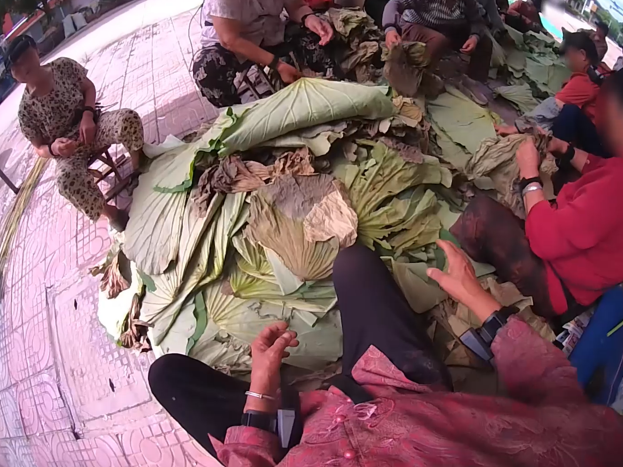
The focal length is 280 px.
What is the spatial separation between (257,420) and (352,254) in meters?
0.339

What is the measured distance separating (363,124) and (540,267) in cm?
64.7

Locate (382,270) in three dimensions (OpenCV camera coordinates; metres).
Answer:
(0.123, 0.064, 0.471)

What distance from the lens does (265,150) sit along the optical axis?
788mm

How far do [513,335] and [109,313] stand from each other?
4.005 feet

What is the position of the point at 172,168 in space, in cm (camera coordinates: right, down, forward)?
(-53.7, -24.4, 95.9)

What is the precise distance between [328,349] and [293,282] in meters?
0.247

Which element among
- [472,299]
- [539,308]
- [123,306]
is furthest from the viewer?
[123,306]

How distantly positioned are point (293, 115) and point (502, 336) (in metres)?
0.686

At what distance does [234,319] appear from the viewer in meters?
0.727

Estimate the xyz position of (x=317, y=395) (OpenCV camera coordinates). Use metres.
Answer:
(0.008, 0.284, 0.431)

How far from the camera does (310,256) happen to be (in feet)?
2.057

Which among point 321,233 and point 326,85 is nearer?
point 321,233

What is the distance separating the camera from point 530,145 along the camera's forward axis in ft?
1.886

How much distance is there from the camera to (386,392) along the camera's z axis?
0.356 m

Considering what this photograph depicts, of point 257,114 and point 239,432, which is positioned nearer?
point 239,432

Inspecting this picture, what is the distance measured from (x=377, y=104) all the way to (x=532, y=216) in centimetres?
51.1

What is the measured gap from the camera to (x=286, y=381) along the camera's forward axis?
2.504 feet

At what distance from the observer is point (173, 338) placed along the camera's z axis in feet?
2.496

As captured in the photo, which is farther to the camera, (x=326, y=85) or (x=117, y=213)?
(x=117, y=213)

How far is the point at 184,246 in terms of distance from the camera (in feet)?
2.559

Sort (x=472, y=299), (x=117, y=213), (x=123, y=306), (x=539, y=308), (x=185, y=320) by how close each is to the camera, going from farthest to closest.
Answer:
(x=117, y=213) → (x=123, y=306) → (x=185, y=320) → (x=539, y=308) → (x=472, y=299)

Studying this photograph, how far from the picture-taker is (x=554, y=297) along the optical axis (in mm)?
530
